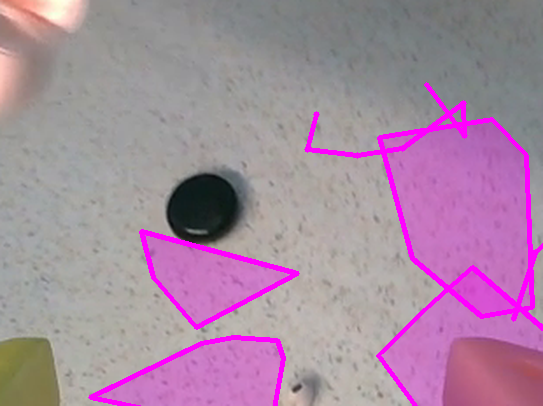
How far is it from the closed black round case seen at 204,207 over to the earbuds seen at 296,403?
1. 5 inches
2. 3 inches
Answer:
1.
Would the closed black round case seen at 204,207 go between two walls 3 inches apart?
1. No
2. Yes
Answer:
2.
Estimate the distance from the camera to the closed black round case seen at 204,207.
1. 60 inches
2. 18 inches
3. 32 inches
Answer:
2.
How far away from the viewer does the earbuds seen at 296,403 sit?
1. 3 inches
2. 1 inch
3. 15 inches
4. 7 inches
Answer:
3.
